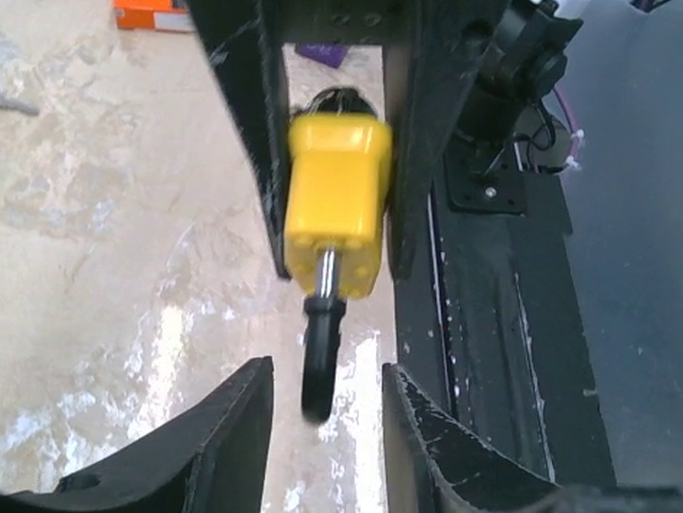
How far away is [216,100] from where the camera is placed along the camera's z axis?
0.508 metres

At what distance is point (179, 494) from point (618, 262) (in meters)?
0.486

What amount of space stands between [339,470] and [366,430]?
33 mm

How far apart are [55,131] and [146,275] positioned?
0.155 meters

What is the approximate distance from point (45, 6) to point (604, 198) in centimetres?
54.8

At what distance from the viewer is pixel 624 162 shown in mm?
545

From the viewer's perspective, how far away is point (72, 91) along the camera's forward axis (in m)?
0.485

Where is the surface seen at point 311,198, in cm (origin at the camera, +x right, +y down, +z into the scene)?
(-0.7, -1.4, 14.1)

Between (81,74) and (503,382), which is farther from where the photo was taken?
(81,74)

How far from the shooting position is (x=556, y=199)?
0.505 meters

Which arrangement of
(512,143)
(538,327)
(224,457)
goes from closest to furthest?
(224,457), (538,327), (512,143)

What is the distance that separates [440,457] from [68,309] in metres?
0.363

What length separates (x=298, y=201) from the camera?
0.141 m

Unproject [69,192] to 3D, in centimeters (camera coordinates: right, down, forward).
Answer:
(-20.7, -4.9, 43.3)

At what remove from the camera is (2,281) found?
38.7cm

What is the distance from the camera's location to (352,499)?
1.149ft

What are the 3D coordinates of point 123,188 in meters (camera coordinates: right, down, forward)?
(-0.170, -0.053, 0.444)

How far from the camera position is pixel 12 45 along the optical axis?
1.644 feet

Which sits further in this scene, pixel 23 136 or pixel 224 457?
pixel 23 136

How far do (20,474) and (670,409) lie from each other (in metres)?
0.447

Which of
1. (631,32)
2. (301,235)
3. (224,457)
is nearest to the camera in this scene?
(224,457)

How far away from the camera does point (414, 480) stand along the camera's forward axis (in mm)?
75
